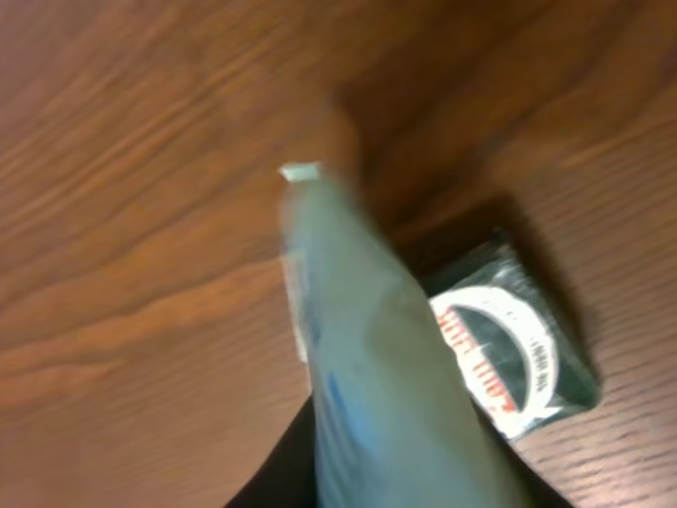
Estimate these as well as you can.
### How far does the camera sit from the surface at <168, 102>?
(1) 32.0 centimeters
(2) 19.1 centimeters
(2) 19.1 centimeters

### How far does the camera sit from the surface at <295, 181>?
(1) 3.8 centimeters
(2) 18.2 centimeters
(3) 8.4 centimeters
(2) 18.2 centimeters

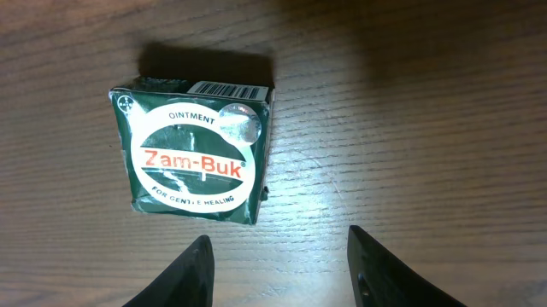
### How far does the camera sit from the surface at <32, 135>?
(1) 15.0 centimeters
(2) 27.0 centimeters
(1) 15.0 centimeters

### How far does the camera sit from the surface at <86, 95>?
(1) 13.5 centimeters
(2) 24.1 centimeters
(1) 13.5 centimeters

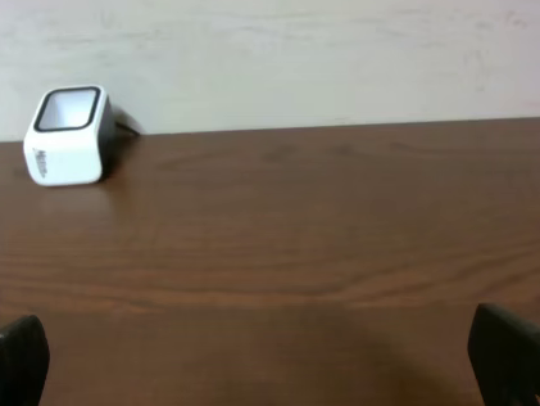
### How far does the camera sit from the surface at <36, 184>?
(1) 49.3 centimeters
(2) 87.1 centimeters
(1) 49.3 centimeters

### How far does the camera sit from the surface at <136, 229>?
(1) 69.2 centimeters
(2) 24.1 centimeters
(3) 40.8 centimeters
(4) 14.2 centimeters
(3) 40.8 centimeters

